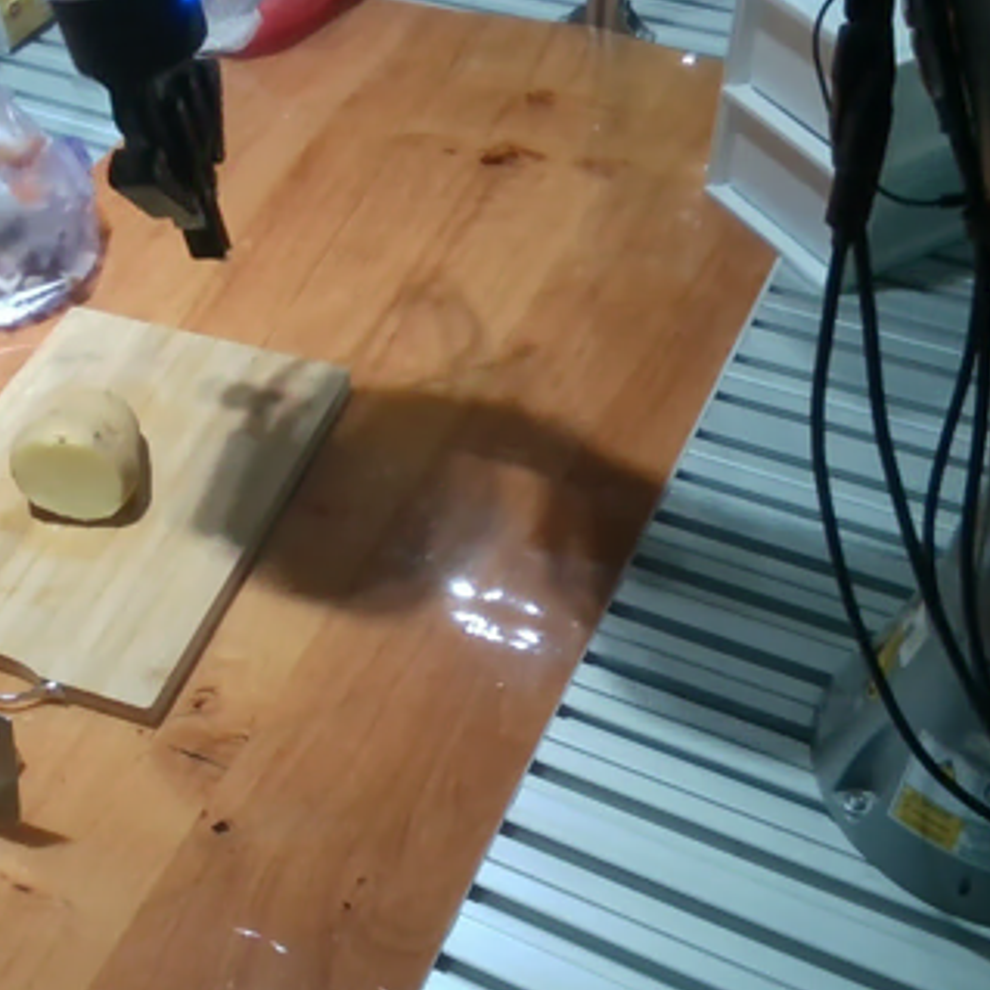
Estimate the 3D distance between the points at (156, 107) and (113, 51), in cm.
3.9
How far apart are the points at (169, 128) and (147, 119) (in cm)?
2.3
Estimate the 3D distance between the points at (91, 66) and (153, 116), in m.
0.039
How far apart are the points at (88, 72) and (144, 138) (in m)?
0.042
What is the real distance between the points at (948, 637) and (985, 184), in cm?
25.8
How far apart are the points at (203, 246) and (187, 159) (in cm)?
5.7
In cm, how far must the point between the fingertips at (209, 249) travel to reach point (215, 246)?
1.8
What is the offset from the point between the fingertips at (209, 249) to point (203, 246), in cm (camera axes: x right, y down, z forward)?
-0.1, 0.3, -2.4
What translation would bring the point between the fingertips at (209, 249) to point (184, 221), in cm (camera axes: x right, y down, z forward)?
-1.0, -1.0, -3.1
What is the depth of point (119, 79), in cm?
73.5
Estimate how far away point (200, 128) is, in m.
0.797
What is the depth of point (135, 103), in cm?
74.3
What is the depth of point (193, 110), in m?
0.790
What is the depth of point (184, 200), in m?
0.784
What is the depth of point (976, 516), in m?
0.694
